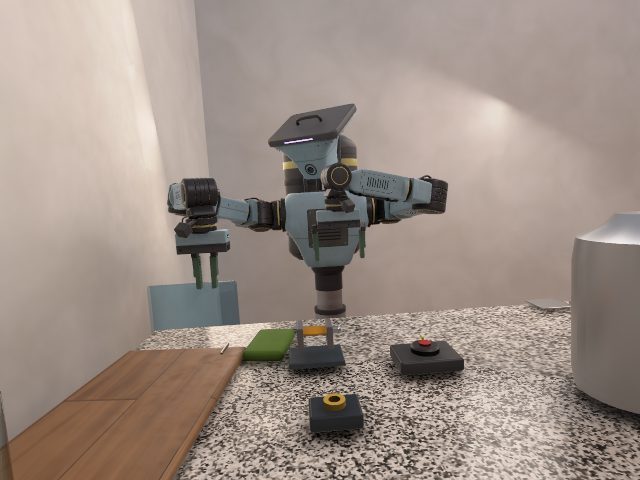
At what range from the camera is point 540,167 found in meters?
2.945

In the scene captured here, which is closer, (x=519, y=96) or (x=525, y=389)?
(x=525, y=389)

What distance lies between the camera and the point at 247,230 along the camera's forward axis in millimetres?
2869

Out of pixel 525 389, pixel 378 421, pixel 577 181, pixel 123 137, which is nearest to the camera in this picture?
pixel 378 421

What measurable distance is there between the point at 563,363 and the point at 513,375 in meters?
0.130

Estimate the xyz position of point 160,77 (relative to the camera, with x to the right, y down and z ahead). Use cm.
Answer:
(-71.5, -72.8, 171.7)

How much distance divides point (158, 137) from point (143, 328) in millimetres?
807

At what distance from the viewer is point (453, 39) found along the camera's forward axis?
2.798m

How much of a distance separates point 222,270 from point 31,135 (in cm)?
209.7

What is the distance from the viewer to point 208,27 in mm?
2691

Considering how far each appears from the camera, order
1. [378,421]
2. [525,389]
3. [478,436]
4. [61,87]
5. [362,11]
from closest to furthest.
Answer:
[478,436]
[378,421]
[525,389]
[61,87]
[362,11]

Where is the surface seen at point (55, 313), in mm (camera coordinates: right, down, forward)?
(-618, 172, 895)

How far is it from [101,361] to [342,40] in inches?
100.83

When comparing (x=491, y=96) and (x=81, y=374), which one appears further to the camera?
(x=491, y=96)

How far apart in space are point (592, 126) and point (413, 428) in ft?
10.642

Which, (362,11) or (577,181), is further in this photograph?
(577,181)

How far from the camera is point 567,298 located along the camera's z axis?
308.2 cm

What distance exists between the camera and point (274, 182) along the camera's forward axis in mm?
2840

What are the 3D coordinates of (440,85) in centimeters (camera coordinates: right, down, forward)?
(89.0, -114.2, 283.0)

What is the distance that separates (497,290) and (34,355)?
3006mm

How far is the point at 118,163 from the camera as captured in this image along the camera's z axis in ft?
4.131

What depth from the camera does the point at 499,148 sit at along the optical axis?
9.547ft

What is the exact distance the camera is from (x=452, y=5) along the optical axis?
277.0cm
